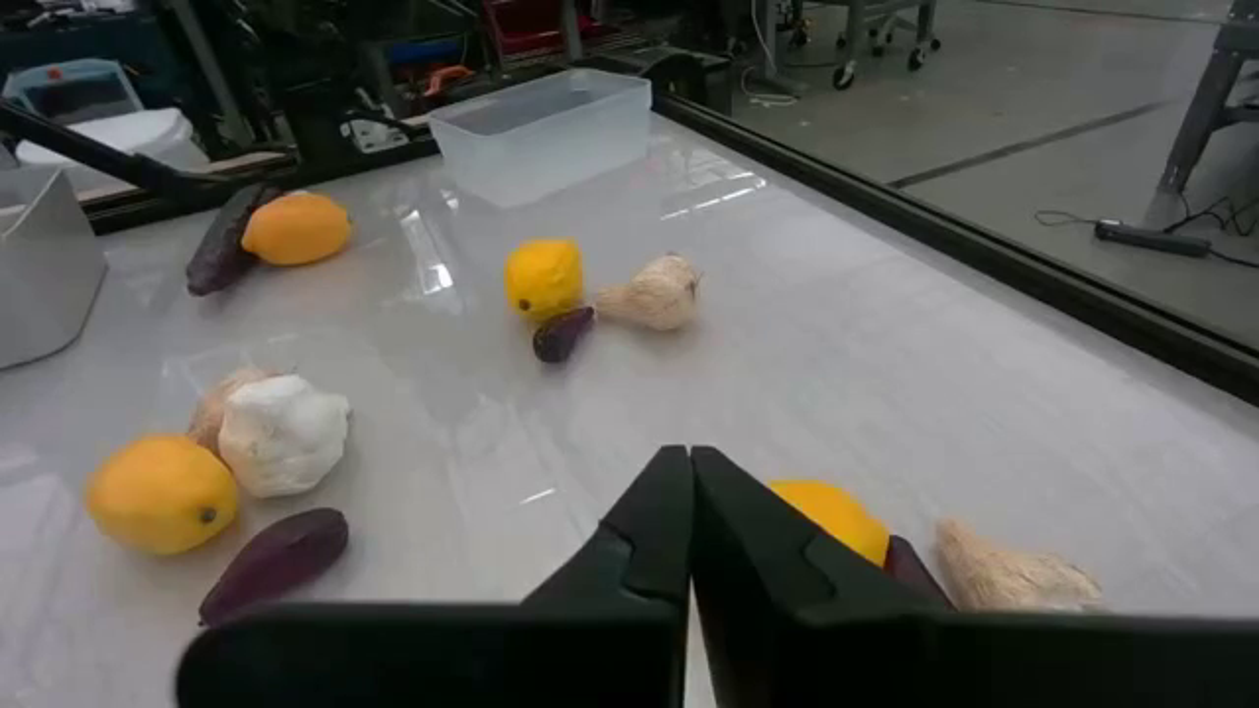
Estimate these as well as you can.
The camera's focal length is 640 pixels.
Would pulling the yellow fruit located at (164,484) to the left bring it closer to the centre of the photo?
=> No
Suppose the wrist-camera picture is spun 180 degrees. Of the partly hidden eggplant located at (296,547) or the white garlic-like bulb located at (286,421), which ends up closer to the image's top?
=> The partly hidden eggplant
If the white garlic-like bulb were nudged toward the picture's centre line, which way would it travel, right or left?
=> Right
